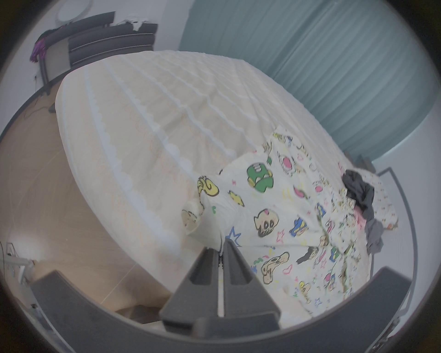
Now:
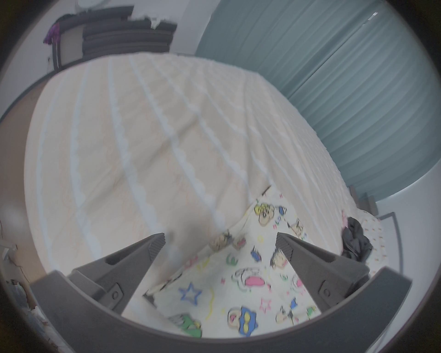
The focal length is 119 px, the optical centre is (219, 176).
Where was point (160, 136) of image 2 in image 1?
[198, 98]
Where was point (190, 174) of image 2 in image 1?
[224, 116]
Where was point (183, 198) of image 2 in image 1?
[225, 127]
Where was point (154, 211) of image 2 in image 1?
[211, 132]
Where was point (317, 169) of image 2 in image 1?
[307, 128]
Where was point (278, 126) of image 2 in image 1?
[269, 97]
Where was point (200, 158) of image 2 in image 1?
[227, 110]
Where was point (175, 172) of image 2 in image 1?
[215, 115]
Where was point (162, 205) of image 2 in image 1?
[215, 129]
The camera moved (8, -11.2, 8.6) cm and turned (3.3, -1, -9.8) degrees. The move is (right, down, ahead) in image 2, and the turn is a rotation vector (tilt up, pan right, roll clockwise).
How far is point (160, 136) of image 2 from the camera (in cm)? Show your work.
In image 1: (198, 98)
Lens distortion: too large to triangulate
Depth by eye: about 17.2 cm
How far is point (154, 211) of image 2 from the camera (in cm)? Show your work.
In image 1: (211, 132)
Lens distortion: too large to triangulate
Depth by eye: about 13.0 cm
